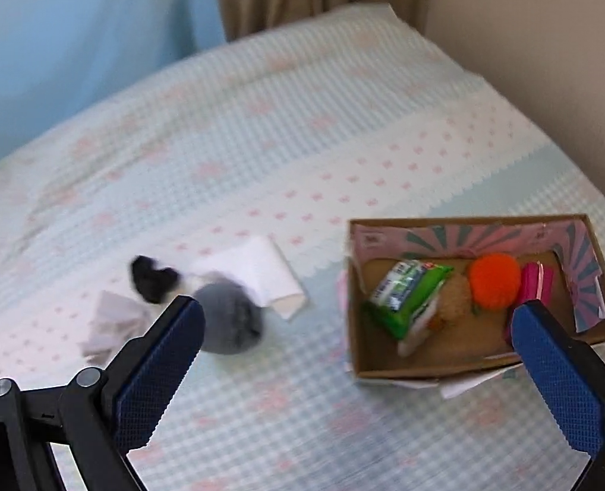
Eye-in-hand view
**does the spot at pixel column 161, row 246 sit closer to the lens than the spot at pixel column 380, row 15 does
True or false?**
true

**distance from camera to the spot at pixel column 405, row 317? A rough figure will do.**
39 centimeters

**Which is closer: the spot at pixel column 220, row 136, the spot at pixel column 470, row 50?**
the spot at pixel column 220, row 136

**Tell me how far into the scene the spot at pixel column 245, row 148 sits, measured from the camera. A rough figure will do.**
59 centimeters

**Where along the depth axis is the spot at pixel column 585, row 200, counting from the camera? A rough figure will do.**
48 centimeters

